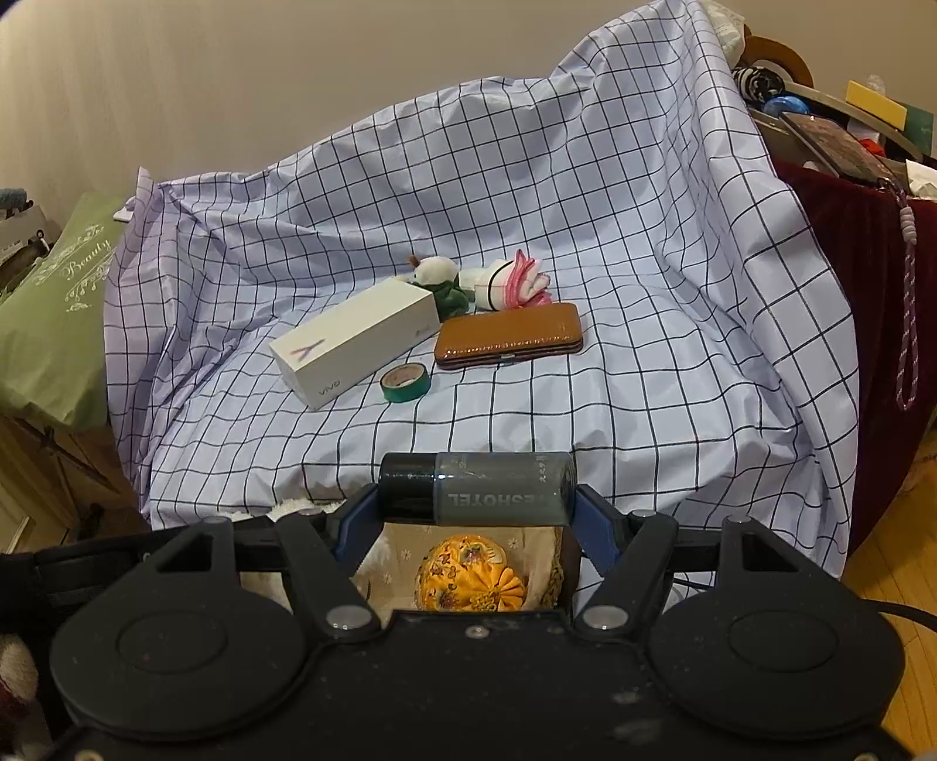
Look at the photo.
The longest side of the bottle at <447, 487> is approximately 6.1 cm.
Checking the white box at <366, 331> against the bottle at <447, 487>, the one with less depth is the bottle.
The physical width of the bottle at <447, 487> comes out to 2.3 cm.
Judging by eye, the black grid is 33.7 cm from the camera.
